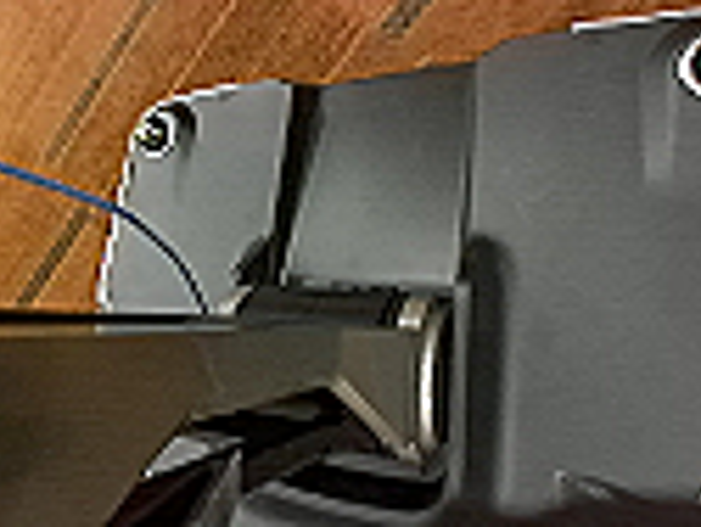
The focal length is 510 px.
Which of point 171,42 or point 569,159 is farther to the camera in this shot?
point 171,42

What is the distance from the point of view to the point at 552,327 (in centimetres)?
38.5

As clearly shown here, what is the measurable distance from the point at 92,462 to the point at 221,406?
0.06 m

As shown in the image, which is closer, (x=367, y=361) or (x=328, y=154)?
(x=367, y=361)

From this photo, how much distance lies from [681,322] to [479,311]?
0.13 meters

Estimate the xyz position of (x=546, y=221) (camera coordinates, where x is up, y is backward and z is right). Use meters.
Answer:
(0.033, -0.405, 0.152)

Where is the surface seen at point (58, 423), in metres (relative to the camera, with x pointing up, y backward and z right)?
(-0.041, -0.125, -0.075)

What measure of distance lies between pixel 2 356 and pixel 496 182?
38.0cm

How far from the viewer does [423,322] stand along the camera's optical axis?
0.34 meters

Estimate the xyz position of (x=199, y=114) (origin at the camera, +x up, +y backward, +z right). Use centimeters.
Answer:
(17.3, -58.0, -17.6)

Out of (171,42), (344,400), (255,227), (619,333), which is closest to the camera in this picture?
(344,400)

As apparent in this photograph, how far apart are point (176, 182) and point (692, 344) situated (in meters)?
0.50

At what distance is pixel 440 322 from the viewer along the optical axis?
0.35 metres

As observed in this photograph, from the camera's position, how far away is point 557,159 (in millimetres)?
414

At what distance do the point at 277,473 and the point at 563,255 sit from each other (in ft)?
0.89

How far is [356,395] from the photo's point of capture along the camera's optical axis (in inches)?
10.46

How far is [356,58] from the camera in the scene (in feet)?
2.65

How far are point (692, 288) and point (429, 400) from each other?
204 mm

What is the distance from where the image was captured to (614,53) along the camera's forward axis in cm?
41.6

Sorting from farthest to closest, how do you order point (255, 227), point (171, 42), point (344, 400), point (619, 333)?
1. point (171, 42)
2. point (255, 227)
3. point (619, 333)
4. point (344, 400)

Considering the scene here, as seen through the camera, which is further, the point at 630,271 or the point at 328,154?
the point at 328,154

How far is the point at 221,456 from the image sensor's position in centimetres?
14.8

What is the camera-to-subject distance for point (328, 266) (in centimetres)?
51.0
